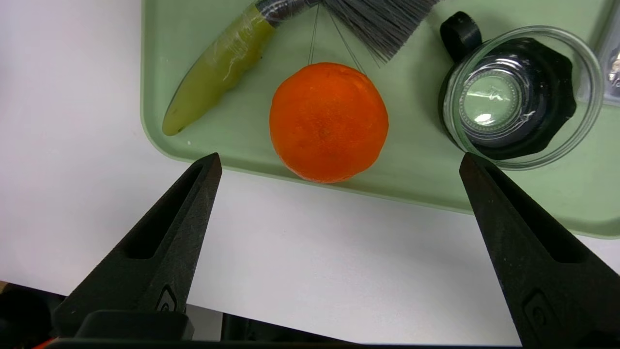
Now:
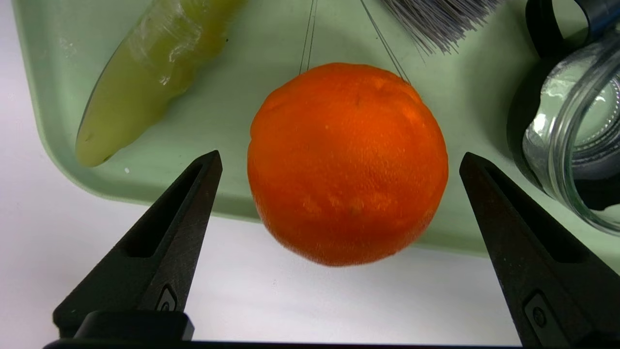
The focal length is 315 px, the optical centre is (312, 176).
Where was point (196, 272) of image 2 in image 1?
[228, 222]
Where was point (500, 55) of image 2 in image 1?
[432, 65]
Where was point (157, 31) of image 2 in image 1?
[223, 48]
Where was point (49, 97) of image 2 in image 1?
[149, 92]
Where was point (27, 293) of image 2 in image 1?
[106, 238]
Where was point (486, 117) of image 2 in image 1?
[428, 105]
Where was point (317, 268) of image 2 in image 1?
[316, 220]
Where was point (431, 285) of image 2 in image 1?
[400, 235]
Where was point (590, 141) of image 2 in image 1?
[501, 122]
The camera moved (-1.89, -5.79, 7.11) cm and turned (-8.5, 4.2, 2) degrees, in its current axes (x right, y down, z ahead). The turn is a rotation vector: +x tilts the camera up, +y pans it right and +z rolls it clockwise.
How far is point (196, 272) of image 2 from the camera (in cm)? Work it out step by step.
Same point in image 1: (228, 222)
Lens distortion: small
Without the rotation = (228, 222) rotated by (8.5, -4.2, -2) degrees = (205, 179)
Parallax in y = 179 - 272 = -93 px
Pixels from centre = 179 - 176 = 3 px
Depth = (focal length × move down - pixels from centre × move ahead) / parallax = (315 × (-5.79) - 3 × 7.11) / (-93) = (-1823.85 - 21.33) / (-93) = -1845.18 / (-93) = 19.8 cm
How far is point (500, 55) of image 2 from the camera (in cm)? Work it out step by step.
Same point in image 1: (432, 65)
Lens distortion: small
Without the rotation = (432, 65) rotated by (8.5, -4.2, -2) degrees = (408, 9)
Parallax in x = 408 - 500 = -92 px
Pixels from centre = 408 - 312 = 96 px
Depth = (focal length × move right - pixels from centre × move ahead) / parallax = (315 × (-1.89) - 96 × 7.11) / (-92) = (-595.35 - 682.56) / (-92) = -1277.91 / (-92) = 13.9 cm
